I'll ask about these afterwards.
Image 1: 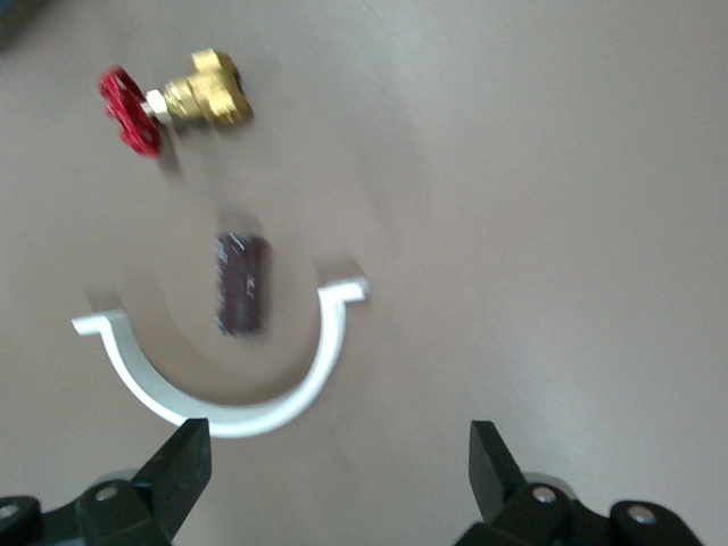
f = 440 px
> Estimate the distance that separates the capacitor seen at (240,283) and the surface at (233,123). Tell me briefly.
~10.3 centimeters
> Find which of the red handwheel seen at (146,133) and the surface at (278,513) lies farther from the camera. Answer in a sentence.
It would be the surface at (278,513).
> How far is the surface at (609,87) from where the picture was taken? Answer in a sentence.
I'd estimate 25.1 centimeters.
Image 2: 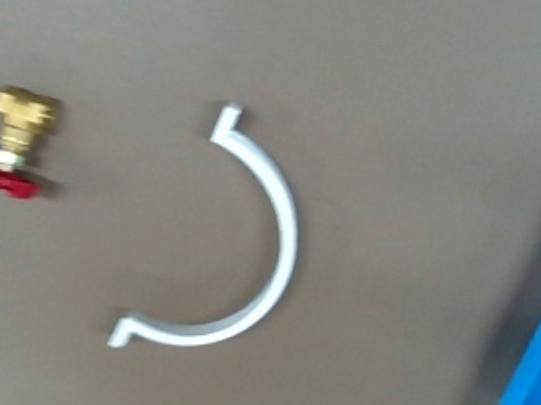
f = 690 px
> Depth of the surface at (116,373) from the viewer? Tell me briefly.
Somewhere near 53.7 centimeters.
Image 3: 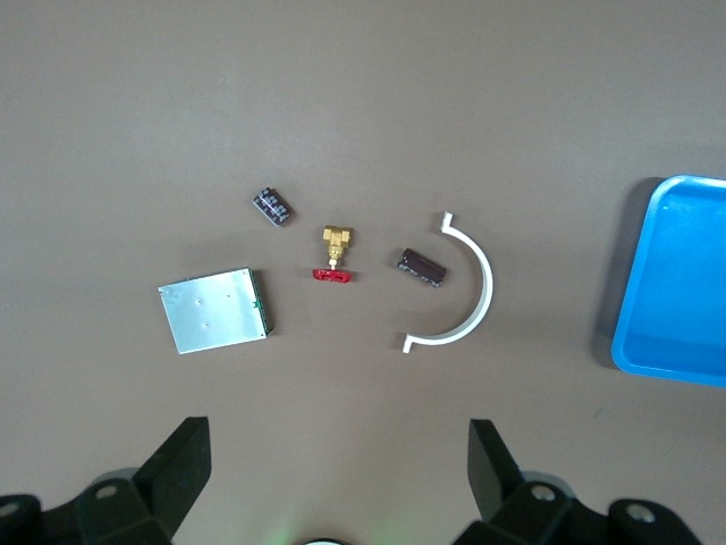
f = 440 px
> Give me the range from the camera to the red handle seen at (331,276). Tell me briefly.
57.2 centimeters.
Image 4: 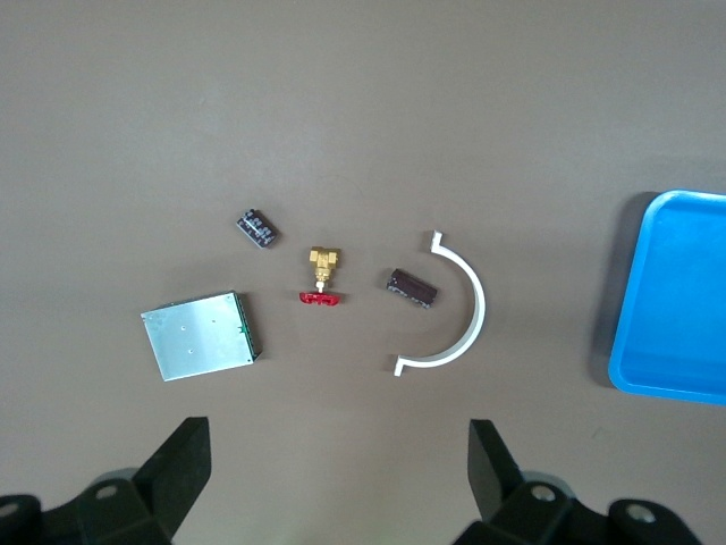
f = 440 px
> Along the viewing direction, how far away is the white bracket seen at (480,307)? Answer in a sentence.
It's 56.7 centimeters away.
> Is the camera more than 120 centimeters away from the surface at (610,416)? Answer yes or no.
No.
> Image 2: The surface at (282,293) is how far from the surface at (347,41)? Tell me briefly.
Approximately 18.4 centimeters.
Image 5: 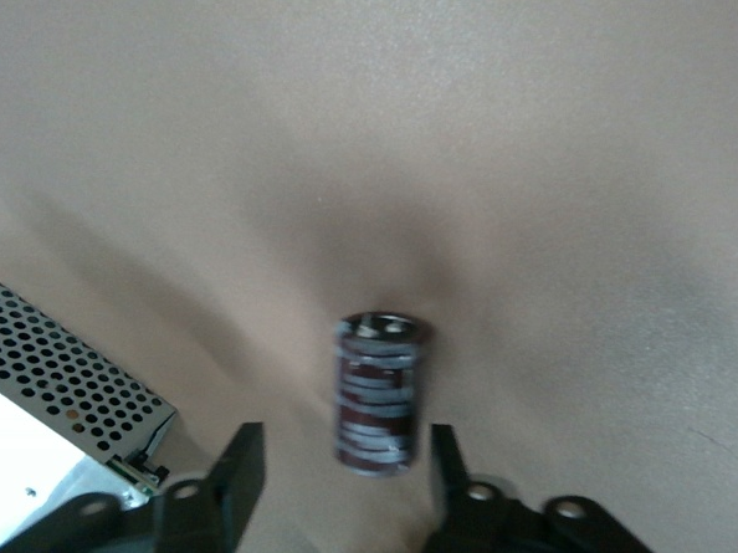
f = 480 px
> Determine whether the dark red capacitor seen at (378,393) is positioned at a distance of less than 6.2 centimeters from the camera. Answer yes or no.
No.
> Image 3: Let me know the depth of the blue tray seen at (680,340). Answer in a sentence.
It's about 60.2 centimeters away.
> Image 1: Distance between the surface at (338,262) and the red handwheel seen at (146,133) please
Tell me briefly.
Estimated: 13.8 centimeters.
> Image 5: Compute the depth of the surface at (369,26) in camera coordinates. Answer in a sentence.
The surface at (369,26) sits about 14.3 centimeters away.
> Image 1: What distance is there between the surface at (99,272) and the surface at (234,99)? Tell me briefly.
Straight line: 16.0 centimeters.
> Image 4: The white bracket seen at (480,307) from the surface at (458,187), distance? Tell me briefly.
Close to 15.5 centimeters.
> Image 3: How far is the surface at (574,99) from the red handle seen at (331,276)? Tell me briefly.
Approximately 38.1 centimeters.
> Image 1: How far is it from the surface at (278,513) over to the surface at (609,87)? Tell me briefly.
Roughly 36.1 centimeters in a straight line.
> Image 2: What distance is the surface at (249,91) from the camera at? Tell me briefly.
48.0 centimeters or so.
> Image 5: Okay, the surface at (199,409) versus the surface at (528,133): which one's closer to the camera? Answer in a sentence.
That would be the surface at (528,133).
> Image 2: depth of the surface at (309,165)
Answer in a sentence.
It's 48.9 centimeters away.
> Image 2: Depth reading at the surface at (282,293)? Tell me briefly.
Roughly 51.2 centimeters.
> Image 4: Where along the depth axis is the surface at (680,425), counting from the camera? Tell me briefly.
Roughly 60.7 centimeters from the viewpoint.
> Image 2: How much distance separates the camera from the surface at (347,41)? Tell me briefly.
Depth: 46.9 centimeters.
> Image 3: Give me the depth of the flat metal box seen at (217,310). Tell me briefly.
Depth: 59.3 centimeters.
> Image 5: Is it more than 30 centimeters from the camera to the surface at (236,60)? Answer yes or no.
No.
